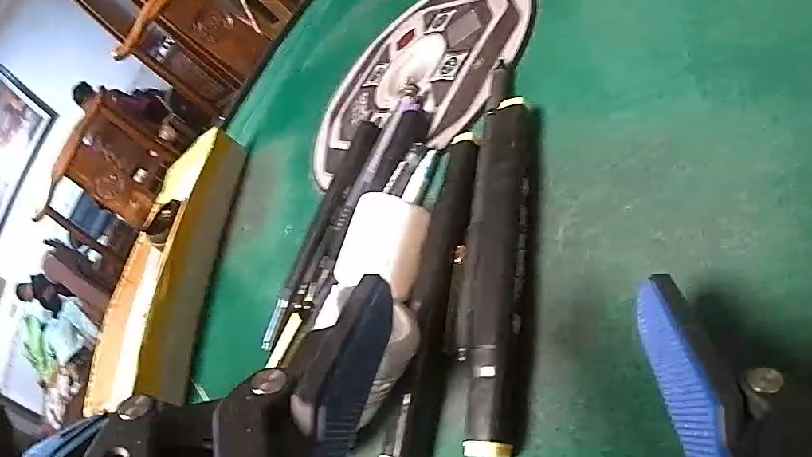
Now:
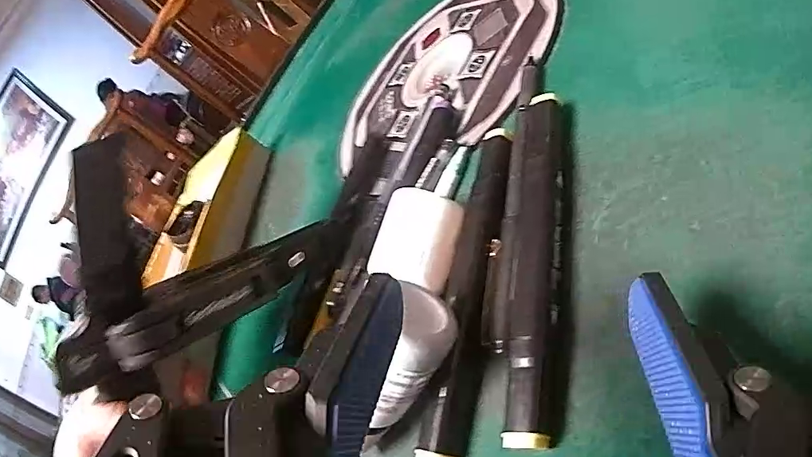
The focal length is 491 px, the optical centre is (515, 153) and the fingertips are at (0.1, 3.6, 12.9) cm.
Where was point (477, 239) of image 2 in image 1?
[442, 245]
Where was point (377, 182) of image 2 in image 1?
[348, 185]
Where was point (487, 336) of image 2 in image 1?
[450, 344]
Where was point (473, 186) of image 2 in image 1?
[440, 191]
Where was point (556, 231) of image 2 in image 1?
[520, 238]
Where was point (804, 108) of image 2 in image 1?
[773, 116]
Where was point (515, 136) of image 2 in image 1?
[483, 141]
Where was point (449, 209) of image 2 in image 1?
[416, 214]
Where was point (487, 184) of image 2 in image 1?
[453, 190]
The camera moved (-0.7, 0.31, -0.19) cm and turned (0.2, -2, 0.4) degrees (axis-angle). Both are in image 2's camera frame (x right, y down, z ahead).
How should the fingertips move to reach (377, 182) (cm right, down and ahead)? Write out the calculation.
Match in image 1: (348, 185)
Lens distortion: too large to triangulate
Depth by eye ≈ 27.6 cm
Right of the camera ≈ -8.0 cm
Down from the camera ≈ 1.7 cm
From the fingertips = (right, down, depth) - fingertips = (-8.0, 1.7, 27.6) - (0.1, 3.6, 12.9) = (-8.1, -1.9, 14.7) cm
Between the fingers? no
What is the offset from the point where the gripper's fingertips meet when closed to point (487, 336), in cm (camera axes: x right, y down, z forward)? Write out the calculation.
Match in image 1: (450, 344)
Lens distortion: too large to triangulate
Depth by eye ≈ 17.1 cm
Right of the camera ≈ -1.0 cm
Down from the camera ≈ 6.7 cm
From the fingertips = (right, down, depth) - fingertips = (-1.0, 6.7, 17.1) - (0.1, 3.6, 12.9) = (-1.1, 3.1, 4.2) cm
Between the fingers? no
